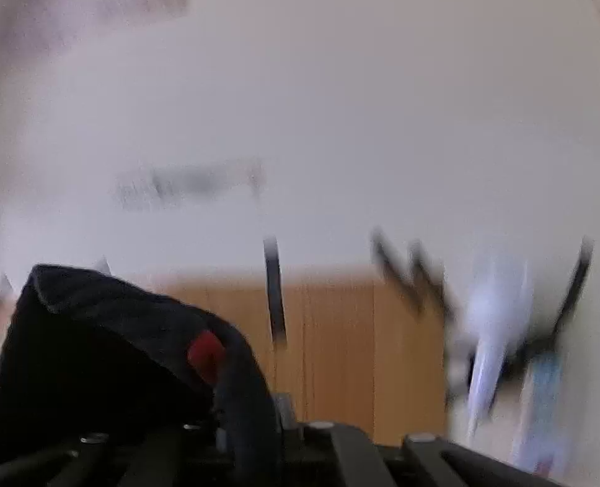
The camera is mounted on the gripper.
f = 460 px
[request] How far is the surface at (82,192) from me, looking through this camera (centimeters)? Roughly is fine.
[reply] 67 cm.
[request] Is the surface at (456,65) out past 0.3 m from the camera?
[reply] Yes.
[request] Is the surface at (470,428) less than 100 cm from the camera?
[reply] Yes.
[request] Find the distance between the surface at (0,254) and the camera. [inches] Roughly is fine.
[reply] 27 in.
